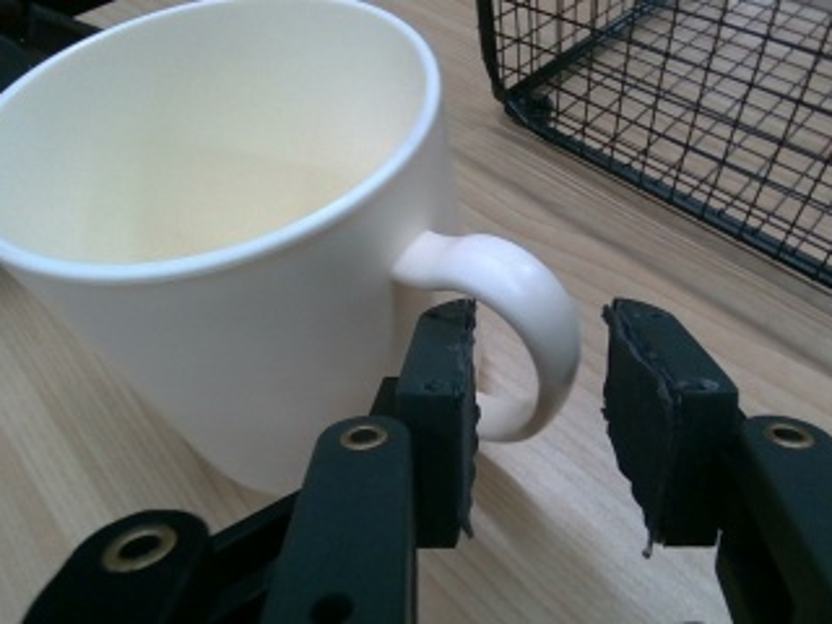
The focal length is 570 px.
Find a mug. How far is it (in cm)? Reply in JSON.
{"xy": [204, 175], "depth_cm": 13.6}
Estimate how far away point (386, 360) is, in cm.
9.9
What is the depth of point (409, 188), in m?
0.088
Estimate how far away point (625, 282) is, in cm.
18.5
